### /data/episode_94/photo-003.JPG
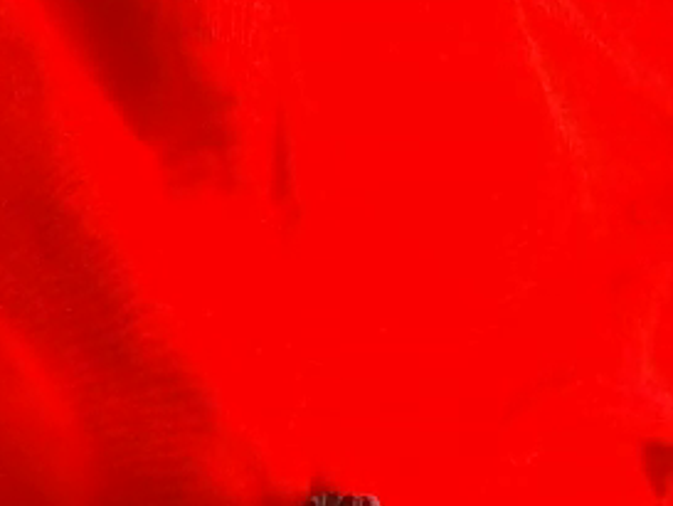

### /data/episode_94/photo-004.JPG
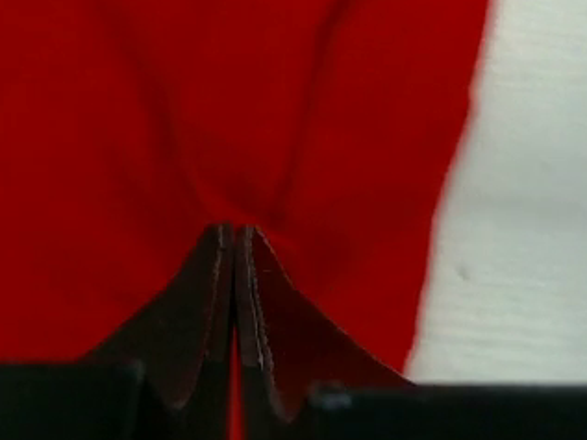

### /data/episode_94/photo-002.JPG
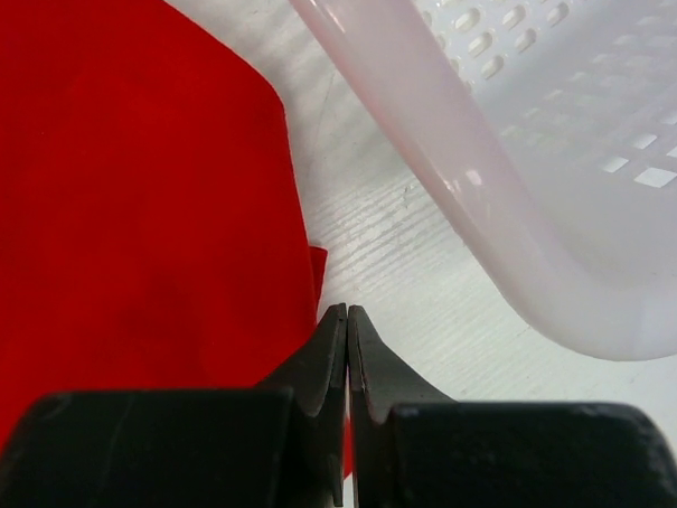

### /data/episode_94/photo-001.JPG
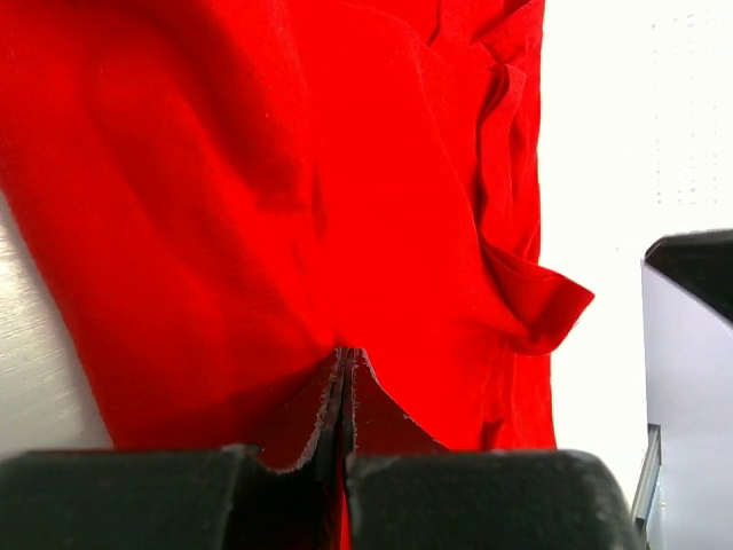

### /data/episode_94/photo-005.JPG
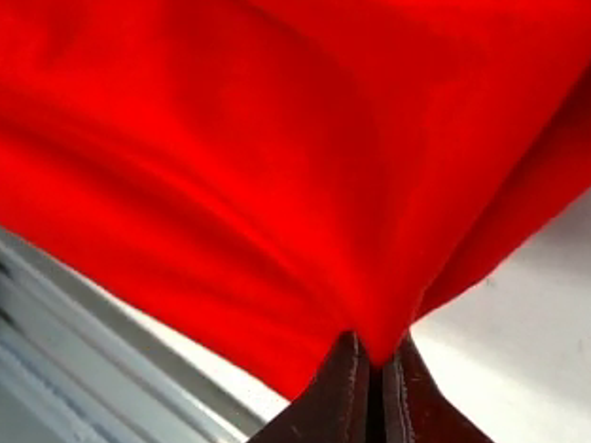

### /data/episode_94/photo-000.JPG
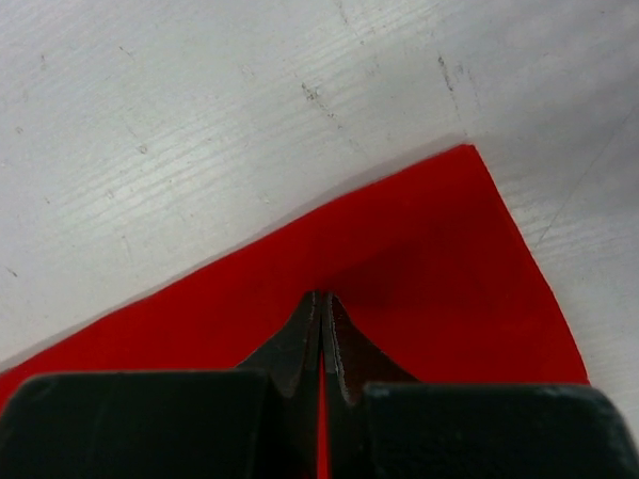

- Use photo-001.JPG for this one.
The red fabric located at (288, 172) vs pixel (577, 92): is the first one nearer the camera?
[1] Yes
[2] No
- 1
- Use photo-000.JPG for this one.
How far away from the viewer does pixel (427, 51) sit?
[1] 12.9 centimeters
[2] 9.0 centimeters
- 1
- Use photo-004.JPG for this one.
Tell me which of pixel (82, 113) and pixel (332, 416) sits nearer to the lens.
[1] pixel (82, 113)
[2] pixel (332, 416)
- 2
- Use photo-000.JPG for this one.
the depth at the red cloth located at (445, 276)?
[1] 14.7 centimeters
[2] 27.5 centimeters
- 1
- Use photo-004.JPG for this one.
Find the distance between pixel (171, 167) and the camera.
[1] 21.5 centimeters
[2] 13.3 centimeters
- 1
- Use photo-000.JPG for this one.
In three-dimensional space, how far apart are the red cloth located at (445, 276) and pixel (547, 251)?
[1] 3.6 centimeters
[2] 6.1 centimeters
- 1
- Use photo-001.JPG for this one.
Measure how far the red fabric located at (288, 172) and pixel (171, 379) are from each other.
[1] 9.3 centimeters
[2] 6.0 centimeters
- 2
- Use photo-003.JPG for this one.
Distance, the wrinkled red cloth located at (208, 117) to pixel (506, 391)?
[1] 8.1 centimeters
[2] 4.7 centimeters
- 1
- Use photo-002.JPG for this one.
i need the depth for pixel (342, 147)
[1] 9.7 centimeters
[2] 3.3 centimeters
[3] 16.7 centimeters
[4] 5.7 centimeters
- 3
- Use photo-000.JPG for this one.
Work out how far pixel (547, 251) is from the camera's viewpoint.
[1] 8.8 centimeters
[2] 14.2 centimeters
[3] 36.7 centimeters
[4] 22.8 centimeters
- 2
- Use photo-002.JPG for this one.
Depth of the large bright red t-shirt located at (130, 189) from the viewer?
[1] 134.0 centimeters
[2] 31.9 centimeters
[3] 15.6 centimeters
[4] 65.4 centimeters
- 3
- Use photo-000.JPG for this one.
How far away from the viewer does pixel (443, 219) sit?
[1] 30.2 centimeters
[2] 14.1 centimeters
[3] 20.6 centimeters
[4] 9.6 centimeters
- 2
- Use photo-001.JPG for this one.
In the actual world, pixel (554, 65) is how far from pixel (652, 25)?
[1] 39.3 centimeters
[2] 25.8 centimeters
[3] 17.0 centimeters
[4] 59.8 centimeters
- 1
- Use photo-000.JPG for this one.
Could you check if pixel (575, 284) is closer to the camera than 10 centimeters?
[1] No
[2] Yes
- 1
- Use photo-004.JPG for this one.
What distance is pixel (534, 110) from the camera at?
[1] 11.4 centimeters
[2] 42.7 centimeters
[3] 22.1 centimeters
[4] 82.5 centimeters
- 3
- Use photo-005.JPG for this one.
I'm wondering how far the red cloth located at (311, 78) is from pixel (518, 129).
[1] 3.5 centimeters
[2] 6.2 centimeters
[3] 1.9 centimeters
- 2
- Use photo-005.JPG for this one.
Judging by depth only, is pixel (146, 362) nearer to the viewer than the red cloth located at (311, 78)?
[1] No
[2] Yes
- 1
